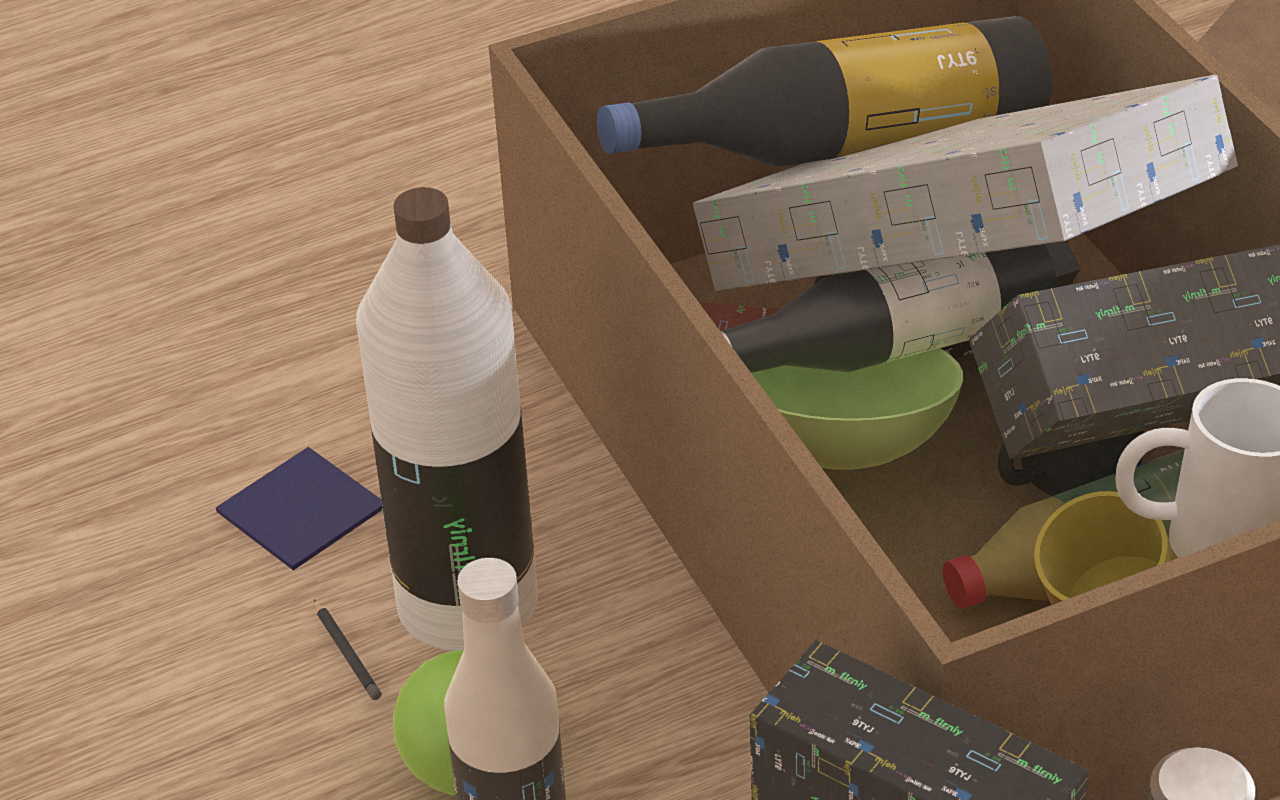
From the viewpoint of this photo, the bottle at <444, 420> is one hundred fifty-nine centimetres away.
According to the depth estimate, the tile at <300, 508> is one hundred eighty-one centimetres from the camera.
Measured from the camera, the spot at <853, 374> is one hundred seventy-nine centimetres away.
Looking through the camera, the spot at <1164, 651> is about one hundred forty-seven centimetres away.
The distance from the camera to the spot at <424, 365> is one hundred fifty-six centimetres.
